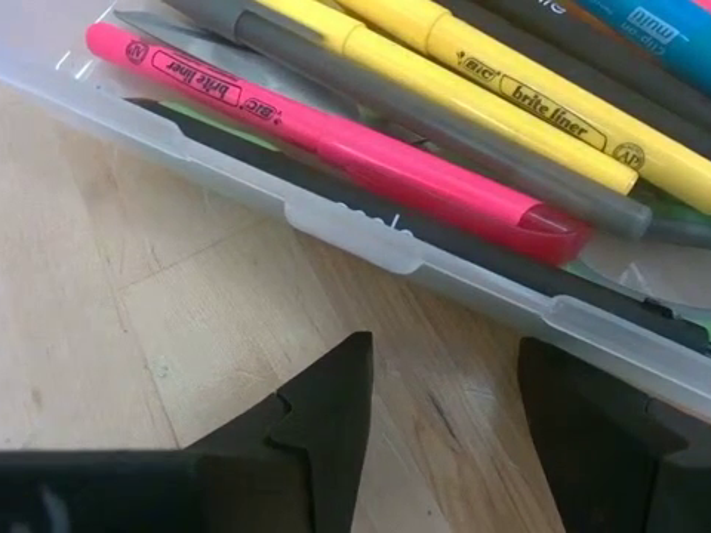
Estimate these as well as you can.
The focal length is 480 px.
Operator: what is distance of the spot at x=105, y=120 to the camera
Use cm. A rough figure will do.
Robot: 9 centimeters
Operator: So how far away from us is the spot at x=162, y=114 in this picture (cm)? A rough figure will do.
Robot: 10 centimeters
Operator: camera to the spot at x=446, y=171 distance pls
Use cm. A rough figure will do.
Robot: 8 centimeters
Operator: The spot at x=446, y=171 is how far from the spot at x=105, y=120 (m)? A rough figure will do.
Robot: 0.06 meters
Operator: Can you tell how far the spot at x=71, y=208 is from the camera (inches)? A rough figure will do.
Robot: 5 inches
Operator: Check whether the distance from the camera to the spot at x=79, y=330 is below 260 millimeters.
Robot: yep
